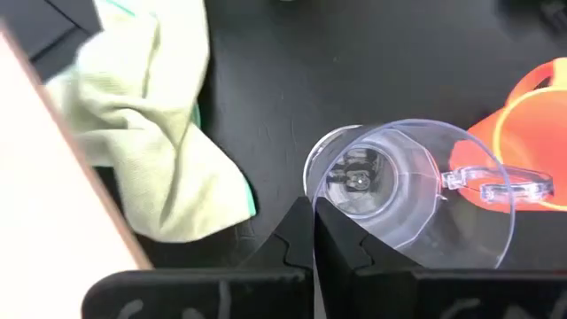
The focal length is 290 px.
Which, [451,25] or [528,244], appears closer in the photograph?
[528,244]

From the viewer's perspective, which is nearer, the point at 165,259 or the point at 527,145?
the point at 527,145

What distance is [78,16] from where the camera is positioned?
36.7cm

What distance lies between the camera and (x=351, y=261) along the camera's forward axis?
6.1 centimetres

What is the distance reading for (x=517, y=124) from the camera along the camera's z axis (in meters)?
0.239

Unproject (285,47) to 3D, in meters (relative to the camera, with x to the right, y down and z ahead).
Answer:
(0.000, -0.131, 0.327)

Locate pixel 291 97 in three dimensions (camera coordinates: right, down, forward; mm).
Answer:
(6, -70, 315)

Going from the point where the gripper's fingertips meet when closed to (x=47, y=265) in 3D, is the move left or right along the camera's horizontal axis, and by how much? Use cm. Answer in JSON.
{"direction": "left", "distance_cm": 14.2}

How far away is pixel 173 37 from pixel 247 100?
0.116 meters

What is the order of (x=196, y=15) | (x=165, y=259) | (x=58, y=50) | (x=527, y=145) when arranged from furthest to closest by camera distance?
(x=58, y=50) → (x=196, y=15) → (x=165, y=259) → (x=527, y=145)

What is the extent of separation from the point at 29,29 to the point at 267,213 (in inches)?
15.60

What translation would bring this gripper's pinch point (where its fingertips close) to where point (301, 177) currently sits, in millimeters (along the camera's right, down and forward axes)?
(6, -3, 188)

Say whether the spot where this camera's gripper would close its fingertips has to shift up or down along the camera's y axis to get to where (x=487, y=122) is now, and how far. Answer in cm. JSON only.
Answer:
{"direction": "up", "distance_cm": 5.0}

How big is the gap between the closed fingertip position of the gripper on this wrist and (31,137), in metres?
0.182

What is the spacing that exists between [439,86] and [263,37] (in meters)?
0.201

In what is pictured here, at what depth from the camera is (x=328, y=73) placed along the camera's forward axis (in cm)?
31.5

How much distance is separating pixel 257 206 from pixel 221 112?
11.2cm

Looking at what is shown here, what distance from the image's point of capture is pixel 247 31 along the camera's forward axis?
336mm

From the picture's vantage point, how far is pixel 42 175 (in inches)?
6.66

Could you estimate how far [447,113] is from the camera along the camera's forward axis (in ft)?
0.960

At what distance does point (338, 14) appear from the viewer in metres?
0.327

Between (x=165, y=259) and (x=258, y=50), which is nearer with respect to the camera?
(x=165, y=259)

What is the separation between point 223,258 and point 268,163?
0.353ft

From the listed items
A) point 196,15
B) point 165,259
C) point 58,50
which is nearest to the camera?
point 165,259

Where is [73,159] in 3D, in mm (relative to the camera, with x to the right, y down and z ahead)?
(-126, -1, 169)

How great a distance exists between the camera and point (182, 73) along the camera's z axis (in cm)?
30.1

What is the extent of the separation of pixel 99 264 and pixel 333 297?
138 mm
